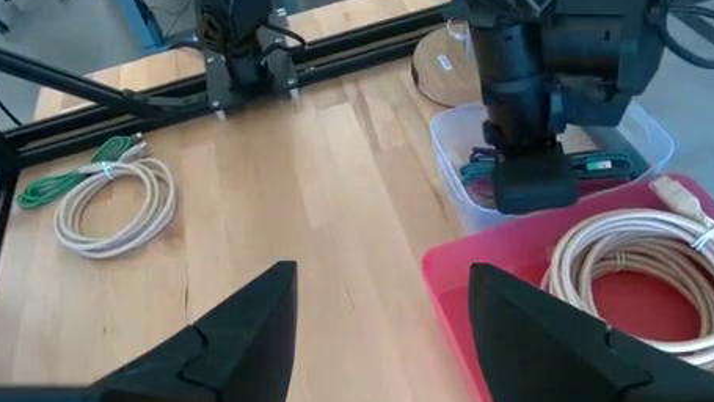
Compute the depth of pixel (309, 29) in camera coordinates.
31.3 inches.
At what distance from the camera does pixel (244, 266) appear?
21.3 inches.
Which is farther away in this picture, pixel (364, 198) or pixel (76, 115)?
Pixel (76, 115).
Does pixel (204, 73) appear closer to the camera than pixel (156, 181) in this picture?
No.
